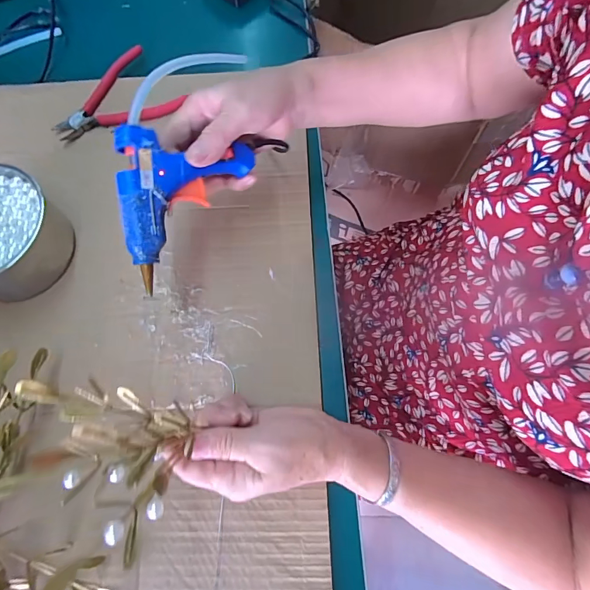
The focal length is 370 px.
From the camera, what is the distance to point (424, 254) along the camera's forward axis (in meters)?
0.434

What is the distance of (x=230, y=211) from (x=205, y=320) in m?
0.121

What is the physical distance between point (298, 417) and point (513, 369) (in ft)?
0.499

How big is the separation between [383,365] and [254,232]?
0.233 meters

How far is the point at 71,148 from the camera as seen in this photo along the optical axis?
1.365 ft

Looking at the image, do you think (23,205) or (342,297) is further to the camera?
(342,297)

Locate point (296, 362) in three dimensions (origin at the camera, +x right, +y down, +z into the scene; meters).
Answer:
(0.000, 0.061, 0.344)

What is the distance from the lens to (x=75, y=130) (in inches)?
16.41

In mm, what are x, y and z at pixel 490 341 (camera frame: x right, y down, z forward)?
(141, 33, 284)

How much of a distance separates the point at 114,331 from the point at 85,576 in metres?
0.191

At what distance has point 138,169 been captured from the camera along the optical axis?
0.265m

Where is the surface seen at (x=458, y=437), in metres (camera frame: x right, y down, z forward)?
(0.168, 0.148, 0.406)

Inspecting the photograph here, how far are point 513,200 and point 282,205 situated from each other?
0.688 feet

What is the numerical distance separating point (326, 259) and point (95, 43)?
1.522ft

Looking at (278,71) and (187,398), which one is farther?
(187,398)

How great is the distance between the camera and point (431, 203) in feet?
2.504

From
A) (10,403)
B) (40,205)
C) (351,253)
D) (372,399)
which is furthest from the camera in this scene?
(351,253)

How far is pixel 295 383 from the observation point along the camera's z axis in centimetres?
33.7

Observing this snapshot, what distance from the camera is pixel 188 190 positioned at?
0.959 feet

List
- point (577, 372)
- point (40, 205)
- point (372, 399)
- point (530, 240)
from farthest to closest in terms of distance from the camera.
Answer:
point (372, 399) > point (40, 205) > point (530, 240) > point (577, 372)

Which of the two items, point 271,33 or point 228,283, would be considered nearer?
point 228,283

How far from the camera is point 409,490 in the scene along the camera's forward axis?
0.286 meters

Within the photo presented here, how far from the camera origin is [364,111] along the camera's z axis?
0.352 m
